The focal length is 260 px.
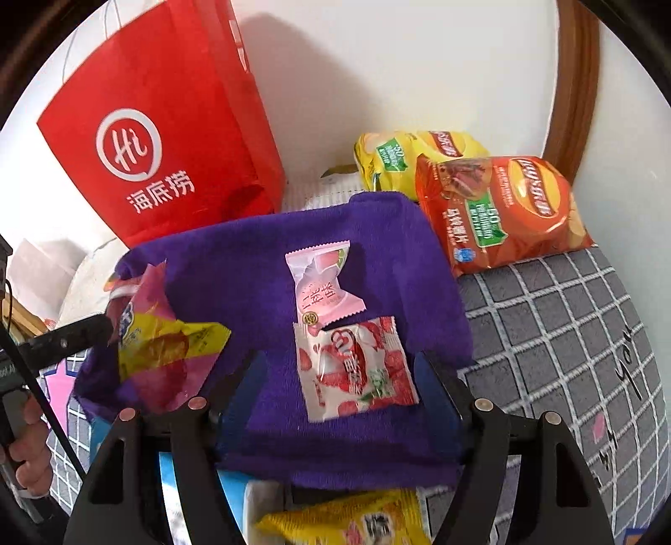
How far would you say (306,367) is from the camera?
15.7cm

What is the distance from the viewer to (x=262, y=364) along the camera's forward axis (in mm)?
105

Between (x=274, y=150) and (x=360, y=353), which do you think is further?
(x=274, y=150)

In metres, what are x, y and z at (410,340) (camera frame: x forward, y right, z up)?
(0.162, 0.046, -0.036)

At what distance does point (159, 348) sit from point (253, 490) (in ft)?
0.41

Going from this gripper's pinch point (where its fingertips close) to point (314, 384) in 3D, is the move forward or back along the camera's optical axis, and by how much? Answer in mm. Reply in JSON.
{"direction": "forward", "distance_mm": 23}

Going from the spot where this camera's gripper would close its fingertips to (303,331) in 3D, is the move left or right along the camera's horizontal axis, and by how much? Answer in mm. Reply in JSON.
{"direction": "left", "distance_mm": 27}

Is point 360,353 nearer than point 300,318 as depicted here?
Yes

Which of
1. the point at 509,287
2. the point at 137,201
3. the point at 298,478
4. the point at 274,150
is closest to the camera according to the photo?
the point at 298,478

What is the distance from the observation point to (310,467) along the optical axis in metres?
0.12

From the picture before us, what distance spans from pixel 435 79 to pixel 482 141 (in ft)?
0.43

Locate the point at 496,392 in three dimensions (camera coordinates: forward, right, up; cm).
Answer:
(14.5, 10.8, -7.5)

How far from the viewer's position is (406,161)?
0.24 meters

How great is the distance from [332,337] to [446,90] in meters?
0.35

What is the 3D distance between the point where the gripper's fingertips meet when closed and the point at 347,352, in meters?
0.03

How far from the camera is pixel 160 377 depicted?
15.5 cm

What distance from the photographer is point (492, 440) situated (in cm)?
5.6

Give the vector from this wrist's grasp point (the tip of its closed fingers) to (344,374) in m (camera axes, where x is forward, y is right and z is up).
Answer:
(0.026, 0.001, -0.020)

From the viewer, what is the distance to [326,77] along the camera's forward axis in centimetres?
24.0

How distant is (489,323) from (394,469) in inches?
5.08

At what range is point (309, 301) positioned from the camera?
190 mm

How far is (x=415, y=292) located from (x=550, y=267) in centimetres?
15.8

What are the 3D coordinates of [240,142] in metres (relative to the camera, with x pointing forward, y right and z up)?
(0.190, -0.088, 0.125)

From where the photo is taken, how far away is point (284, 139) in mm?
303

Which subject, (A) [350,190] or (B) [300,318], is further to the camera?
(A) [350,190]

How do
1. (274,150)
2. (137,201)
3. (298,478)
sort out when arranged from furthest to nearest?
(274,150) > (137,201) > (298,478)

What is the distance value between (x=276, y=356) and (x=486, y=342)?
15.8 centimetres
